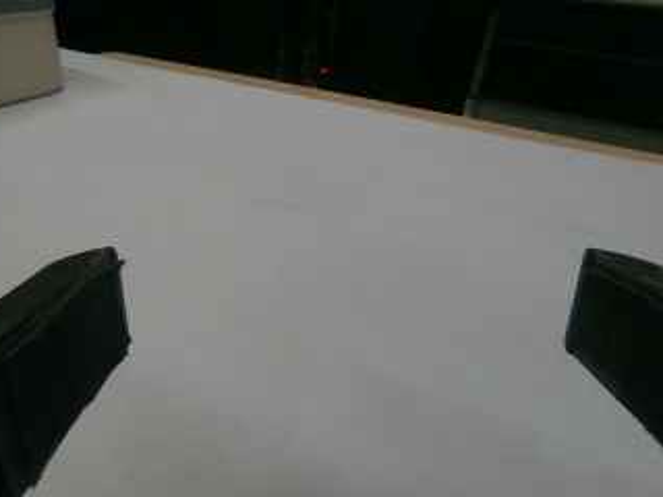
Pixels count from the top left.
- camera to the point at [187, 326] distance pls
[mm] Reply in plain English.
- In camera coordinates, the point at [187, 326] has a depth of 211 millimetres.
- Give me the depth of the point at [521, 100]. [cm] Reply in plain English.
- The distance between the lens and the point at [521, 100] is 123.1 centimetres.
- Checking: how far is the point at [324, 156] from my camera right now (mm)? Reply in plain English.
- The estimated depth of the point at [324, 156] from the camera is 384 millimetres.
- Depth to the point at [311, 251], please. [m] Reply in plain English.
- The depth of the point at [311, 251] is 0.270 metres.
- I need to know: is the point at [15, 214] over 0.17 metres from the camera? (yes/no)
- Yes.
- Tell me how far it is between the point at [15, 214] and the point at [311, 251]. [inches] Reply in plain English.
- A straight line from the point at [15, 214] to the point at [311, 251] would be 7.3 inches long.
